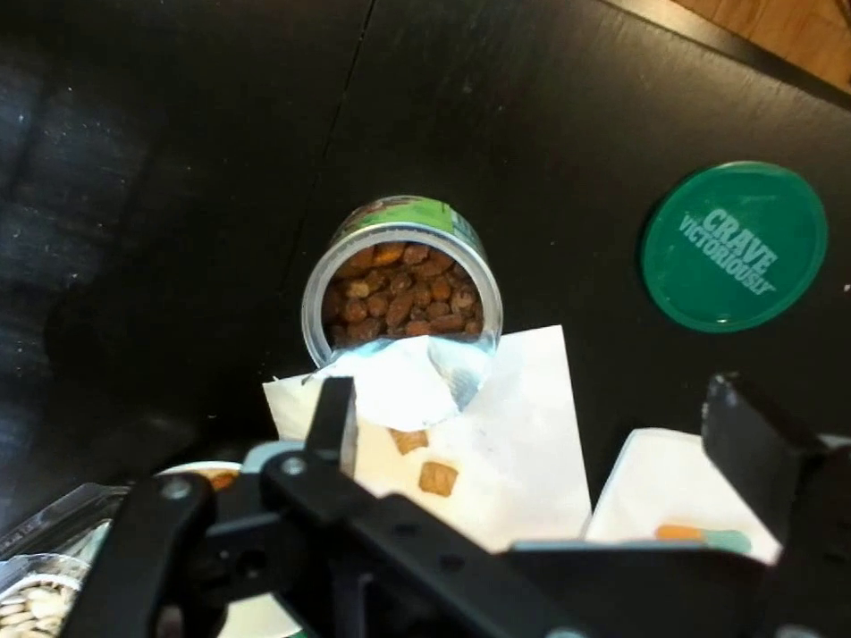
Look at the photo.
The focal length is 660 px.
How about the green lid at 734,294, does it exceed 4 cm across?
yes
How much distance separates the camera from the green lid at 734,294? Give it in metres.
Approximately 0.331 m.
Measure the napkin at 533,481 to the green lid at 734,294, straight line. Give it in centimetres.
About 15.0 cm.
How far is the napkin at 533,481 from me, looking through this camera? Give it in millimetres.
I'd say 381 mm.
